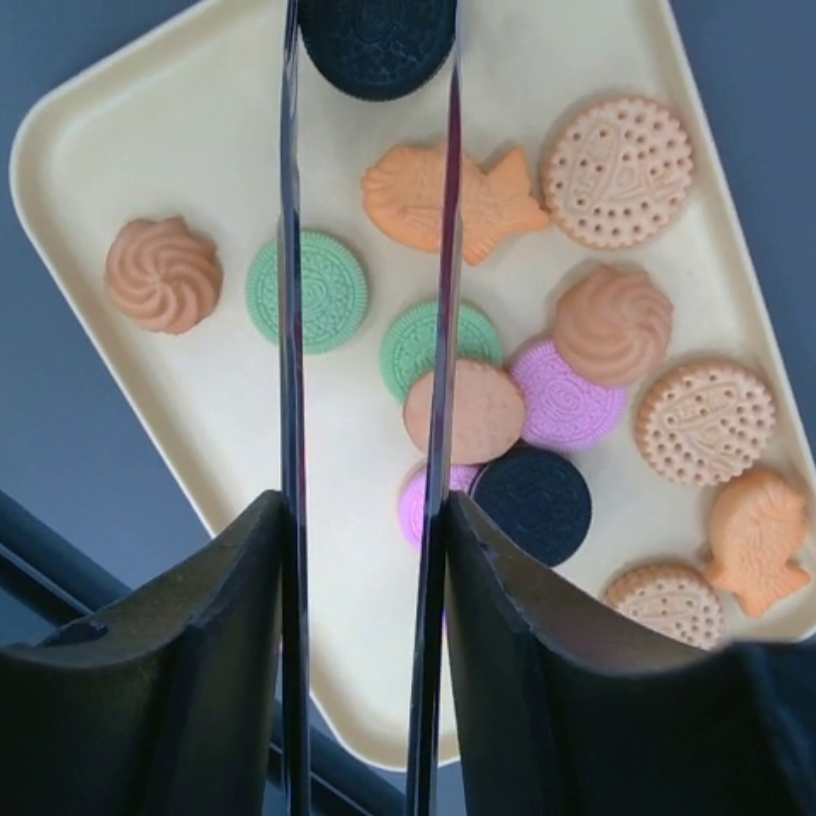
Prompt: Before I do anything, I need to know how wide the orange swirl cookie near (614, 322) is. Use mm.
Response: Just about 39 mm.

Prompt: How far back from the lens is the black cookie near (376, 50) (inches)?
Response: About 7.9 in from the camera.

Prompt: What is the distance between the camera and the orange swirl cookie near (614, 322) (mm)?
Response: About 224 mm.

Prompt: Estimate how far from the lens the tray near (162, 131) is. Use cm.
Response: Approximately 22.9 cm.

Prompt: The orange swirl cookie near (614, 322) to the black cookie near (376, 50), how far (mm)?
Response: Estimated: 115 mm.

